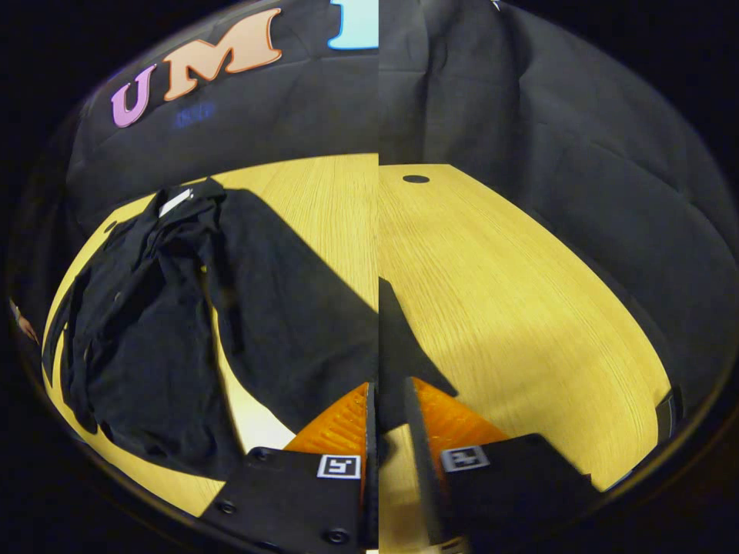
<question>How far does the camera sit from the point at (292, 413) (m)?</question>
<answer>0.129 metres.</answer>
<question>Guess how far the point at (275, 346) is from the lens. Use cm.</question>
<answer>16.9 centimetres.</answer>
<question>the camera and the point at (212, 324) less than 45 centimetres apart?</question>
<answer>Yes.</answer>
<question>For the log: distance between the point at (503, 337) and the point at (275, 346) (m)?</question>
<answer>0.174 metres.</answer>
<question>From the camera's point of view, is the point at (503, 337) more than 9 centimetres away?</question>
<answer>Yes.</answer>
